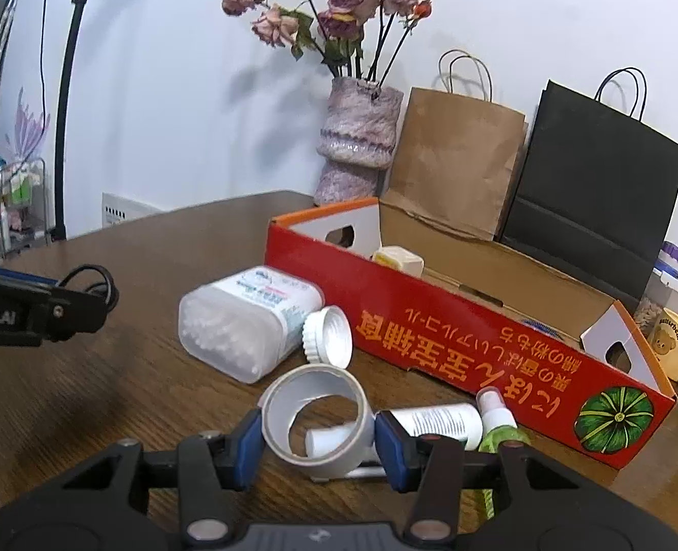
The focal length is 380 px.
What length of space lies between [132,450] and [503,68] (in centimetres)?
73.3

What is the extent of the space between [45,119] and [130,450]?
73.32 inches

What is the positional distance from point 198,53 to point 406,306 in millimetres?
934

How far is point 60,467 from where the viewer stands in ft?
0.409

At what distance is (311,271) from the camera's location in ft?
0.898

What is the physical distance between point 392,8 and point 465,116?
0.709ft

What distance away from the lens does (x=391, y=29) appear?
0.624m

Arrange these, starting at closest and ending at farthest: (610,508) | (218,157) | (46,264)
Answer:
(610,508)
(46,264)
(218,157)

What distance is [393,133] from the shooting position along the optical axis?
0.625m

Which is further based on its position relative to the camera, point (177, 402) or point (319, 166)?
point (319, 166)

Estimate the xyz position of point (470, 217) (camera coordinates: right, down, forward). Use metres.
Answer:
(0.215, -0.100, 0.592)

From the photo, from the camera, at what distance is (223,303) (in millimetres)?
213

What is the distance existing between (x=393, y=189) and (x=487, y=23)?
383 millimetres

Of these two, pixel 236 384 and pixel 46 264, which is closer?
pixel 236 384

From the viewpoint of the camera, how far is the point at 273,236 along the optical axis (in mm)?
281

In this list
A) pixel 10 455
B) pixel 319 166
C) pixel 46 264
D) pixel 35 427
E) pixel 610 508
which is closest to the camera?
pixel 610 508

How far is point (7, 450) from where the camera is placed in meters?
0.119

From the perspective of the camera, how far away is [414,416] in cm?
18.0

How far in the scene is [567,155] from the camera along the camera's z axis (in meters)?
0.471

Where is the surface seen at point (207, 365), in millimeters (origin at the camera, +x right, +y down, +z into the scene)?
(-82, 55, 223)

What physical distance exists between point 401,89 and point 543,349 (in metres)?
0.600

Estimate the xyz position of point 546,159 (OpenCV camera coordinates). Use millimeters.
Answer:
(307, -181, 488)

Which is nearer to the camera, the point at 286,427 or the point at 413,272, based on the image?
the point at 286,427
